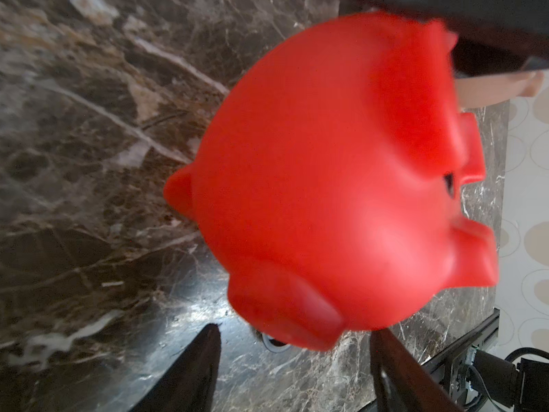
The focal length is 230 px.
how far away is the surface at (x=381, y=350) from the camera in this shot
Report lengths in m. Number only.
=> 0.079
How far off is the surface at (x=161, y=182) from whoever took this picture? Report lengths in m. Number only.
=> 0.114
I'm checking: the surface at (x=189, y=20) further than 0.05 m from the camera? Answer yes or no.
=> Yes.
Looking at this photo, what's the depth of the surface at (x=159, y=298)? Report lengths in m. Number only.
=> 0.115
Please give distance of the surface at (x=159, y=298) from the surface at (x=523, y=295). Report lengths in m. Number only.
=> 0.843
Does the surface at (x=515, y=179) sit beyond the 0.27 m mark from the camera? Answer yes or no.
=> Yes.
Need depth of the surface at (x=136, y=218) from the camera. Report lengths in m. Number only.
=> 0.109
